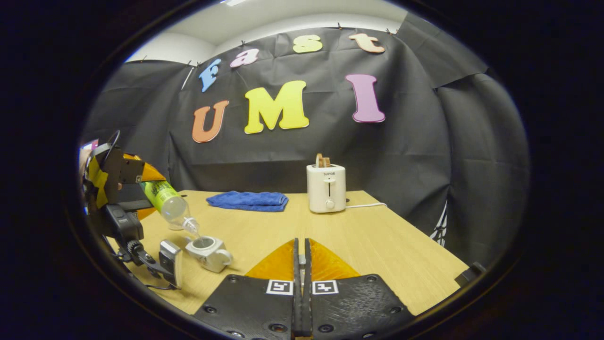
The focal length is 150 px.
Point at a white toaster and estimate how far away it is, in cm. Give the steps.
Location: (326, 178)
Endpoints: (307, 188), (345, 187)
Apparent size = √((345 − 307)² + (188 − 187)²) = 38 px
Actual size ≈ 12.7 cm
Depth = focal length × actual size ÷ apparent size = 150 × 12.7 ÷ 38 = 50.1 cm
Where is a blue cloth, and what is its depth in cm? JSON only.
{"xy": [246, 201], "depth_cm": 56.5}
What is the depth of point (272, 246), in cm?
29.6
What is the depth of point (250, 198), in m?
0.604
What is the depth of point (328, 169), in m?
0.471
